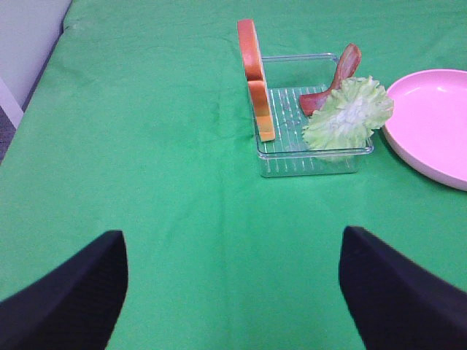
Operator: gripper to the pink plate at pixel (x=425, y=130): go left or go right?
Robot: right
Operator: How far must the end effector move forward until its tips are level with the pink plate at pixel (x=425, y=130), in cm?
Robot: 35.8
